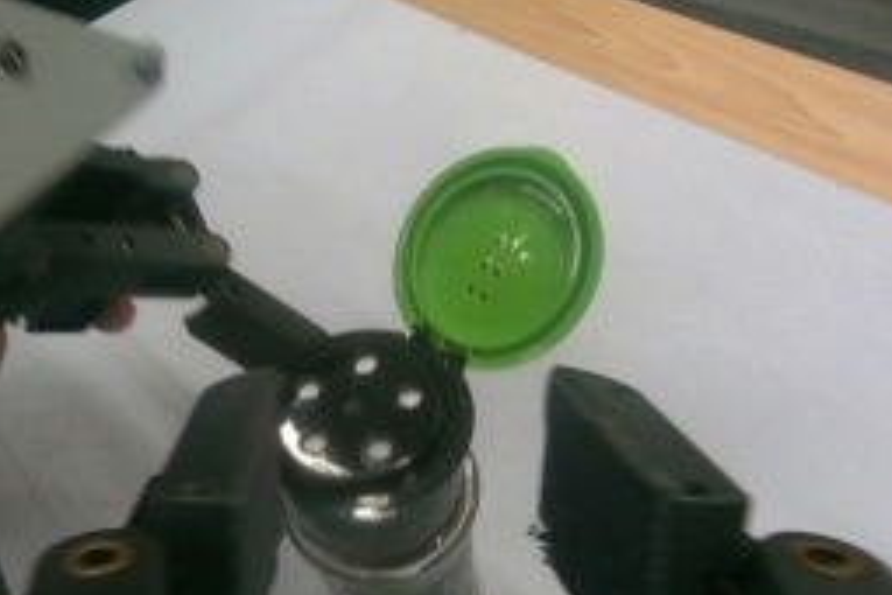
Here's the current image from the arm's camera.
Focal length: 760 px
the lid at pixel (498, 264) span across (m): 0.038
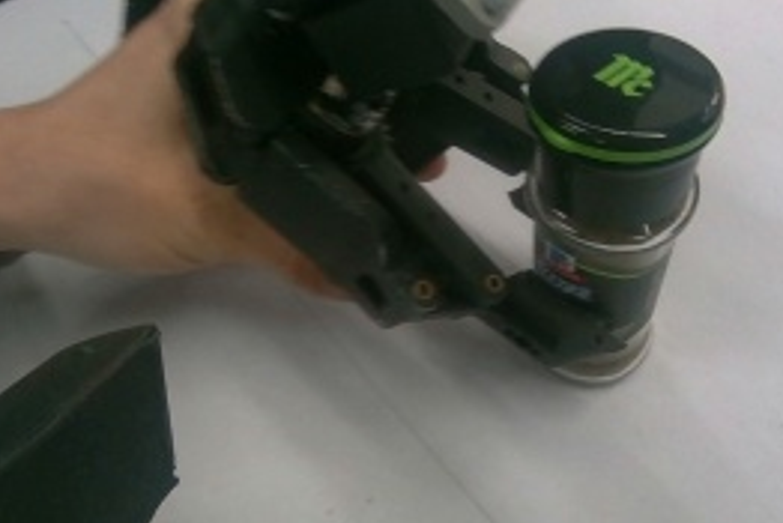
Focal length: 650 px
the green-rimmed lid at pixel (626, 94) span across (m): 0.039
